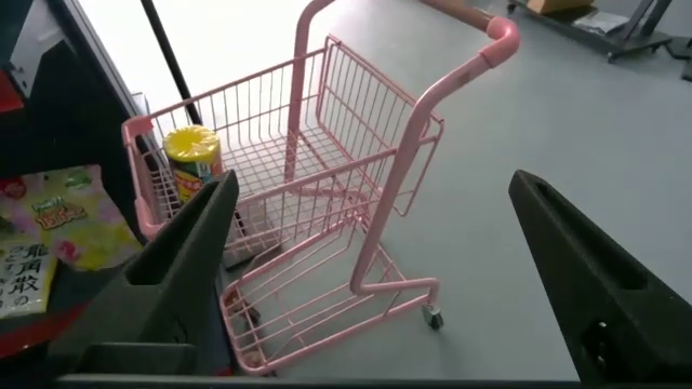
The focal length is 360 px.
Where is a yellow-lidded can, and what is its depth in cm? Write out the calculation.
Position in the image: (190, 144)
Edge pixels: (171, 168), (220, 153)
Span in the image = √((220 − 171)² + (168 − 153)²) = 51 px
Actual span ≈ 6.4 cm
Distance from the camera = focal length × actual span ÷ span in the image = 360 × 6.4 ÷ 51 = 45.2 cm
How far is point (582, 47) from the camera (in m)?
2.493
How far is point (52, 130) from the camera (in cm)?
70.8
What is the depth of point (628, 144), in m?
1.780
